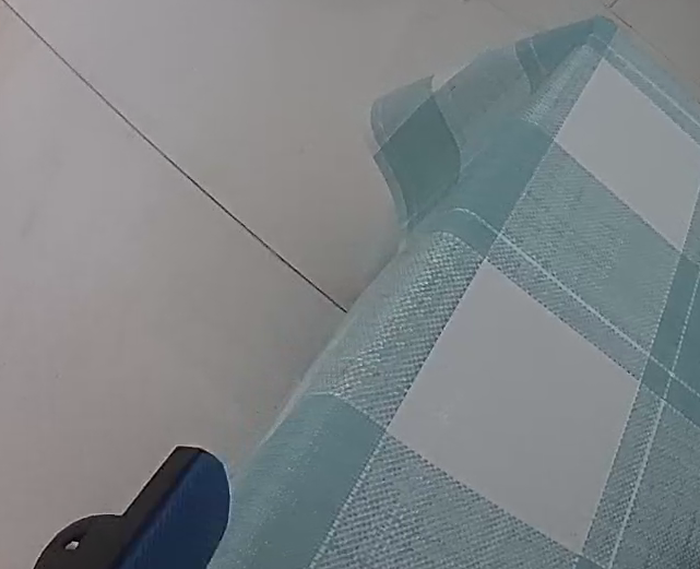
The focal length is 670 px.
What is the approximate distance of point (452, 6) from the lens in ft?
2.971

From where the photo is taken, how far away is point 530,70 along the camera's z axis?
336mm

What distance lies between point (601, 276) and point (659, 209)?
0.055 meters

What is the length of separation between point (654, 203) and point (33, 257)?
54.4 centimetres

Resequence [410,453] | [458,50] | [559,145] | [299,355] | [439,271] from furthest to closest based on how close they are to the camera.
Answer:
[458,50] → [299,355] → [559,145] → [439,271] → [410,453]

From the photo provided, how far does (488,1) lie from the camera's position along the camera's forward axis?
36.92 inches

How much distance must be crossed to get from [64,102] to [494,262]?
59.5 cm

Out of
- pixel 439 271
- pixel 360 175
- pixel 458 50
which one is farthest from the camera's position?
pixel 458 50

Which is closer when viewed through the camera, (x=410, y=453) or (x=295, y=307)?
(x=410, y=453)

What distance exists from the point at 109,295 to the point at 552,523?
19.91 inches

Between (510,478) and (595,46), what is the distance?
21.3 centimetres

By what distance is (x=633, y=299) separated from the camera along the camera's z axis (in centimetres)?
23.9

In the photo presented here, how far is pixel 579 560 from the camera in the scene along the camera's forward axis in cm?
18.9

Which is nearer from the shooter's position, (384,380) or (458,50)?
(384,380)

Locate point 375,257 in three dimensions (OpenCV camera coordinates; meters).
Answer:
(0.026, -0.028, 0.704)

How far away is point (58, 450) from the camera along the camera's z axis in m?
0.537

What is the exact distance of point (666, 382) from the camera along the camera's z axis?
0.228m

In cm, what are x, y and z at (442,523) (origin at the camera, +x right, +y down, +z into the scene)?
(2.4, 6.8, 18.1)

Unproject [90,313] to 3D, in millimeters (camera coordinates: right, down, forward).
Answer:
(-242, 27, 590)

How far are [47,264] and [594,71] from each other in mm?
513

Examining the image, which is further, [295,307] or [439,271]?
[295,307]

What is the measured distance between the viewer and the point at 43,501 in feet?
1.694

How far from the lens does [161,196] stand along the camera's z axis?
655 millimetres
